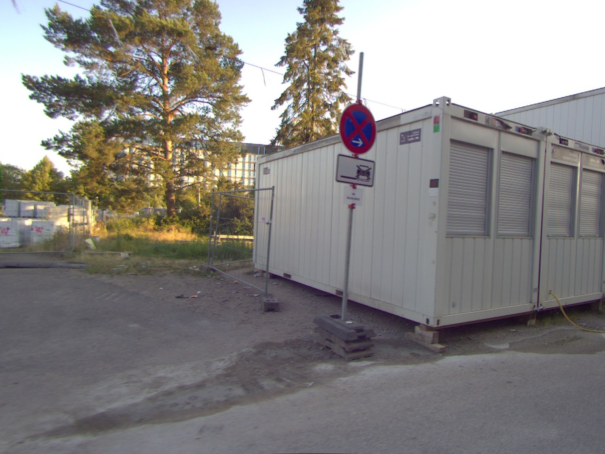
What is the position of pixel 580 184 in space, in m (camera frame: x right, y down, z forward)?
(5.06, -0.75, 6.61)

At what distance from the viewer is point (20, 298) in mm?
6012

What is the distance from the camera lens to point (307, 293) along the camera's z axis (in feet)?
20.6

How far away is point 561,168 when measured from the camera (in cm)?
626

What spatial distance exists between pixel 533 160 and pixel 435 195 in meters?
2.35

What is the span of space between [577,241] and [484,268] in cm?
284

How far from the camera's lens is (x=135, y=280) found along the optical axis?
26.1 feet

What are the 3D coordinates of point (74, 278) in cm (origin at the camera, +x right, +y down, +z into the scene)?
(-466, 102, 780)

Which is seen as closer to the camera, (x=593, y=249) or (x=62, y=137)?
(x=593, y=249)

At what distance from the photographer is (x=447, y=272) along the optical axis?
4.81 meters

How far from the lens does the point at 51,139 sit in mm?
20452

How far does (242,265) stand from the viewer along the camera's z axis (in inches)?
344

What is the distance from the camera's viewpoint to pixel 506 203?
217 inches

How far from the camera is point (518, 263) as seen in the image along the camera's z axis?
18.3 feet

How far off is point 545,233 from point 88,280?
851 centimetres

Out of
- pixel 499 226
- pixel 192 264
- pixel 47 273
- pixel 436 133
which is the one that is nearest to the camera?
pixel 436 133

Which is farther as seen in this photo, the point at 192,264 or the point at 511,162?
the point at 192,264

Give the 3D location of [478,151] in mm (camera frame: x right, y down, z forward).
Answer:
(2457, -1013, 5110)

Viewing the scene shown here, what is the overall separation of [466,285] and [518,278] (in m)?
1.19

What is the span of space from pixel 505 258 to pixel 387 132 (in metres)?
2.67

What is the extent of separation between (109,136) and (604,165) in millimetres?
21235

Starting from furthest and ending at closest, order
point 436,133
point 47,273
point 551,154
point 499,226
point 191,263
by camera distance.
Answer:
point 191,263, point 47,273, point 551,154, point 499,226, point 436,133

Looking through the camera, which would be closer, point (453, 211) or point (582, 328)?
point (453, 211)
